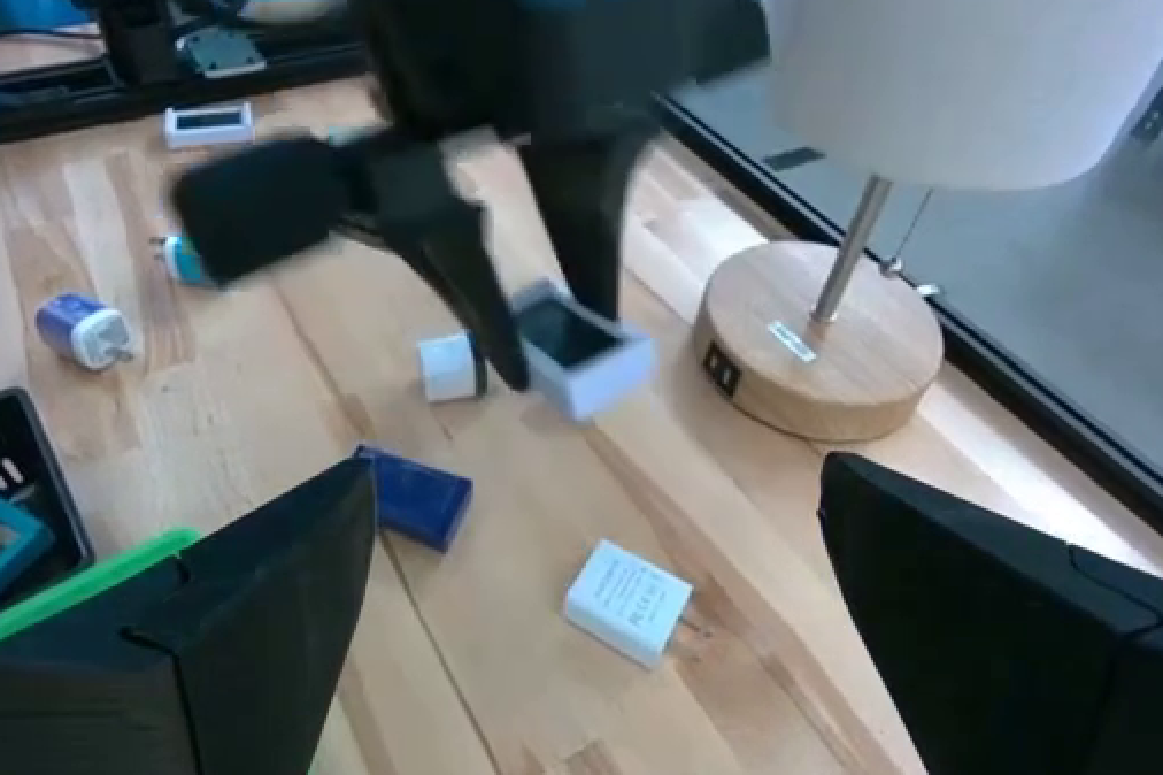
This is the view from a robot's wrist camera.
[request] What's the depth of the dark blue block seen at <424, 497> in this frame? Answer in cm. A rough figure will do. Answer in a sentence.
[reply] The dark blue block seen at <424, 497> lies at roughly 36 cm from the camera.
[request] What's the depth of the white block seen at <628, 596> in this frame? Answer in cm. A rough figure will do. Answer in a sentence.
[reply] The white block seen at <628, 596> lies at roughly 32 cm from the camera.
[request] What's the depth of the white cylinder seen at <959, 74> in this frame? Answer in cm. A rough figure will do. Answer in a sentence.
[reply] The white cylinder seen at <959, 74> lies at roughly 26 cm from the camera.
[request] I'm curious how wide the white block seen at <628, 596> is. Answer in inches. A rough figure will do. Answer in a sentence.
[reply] Measured across, the white block seen at <628, 596> comes to 2 in.
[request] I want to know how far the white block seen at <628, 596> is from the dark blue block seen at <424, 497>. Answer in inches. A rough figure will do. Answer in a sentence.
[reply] The dark blue block seen at <424, 497> lies at a distance from the white block seen at <628, 596> of about 4 in.
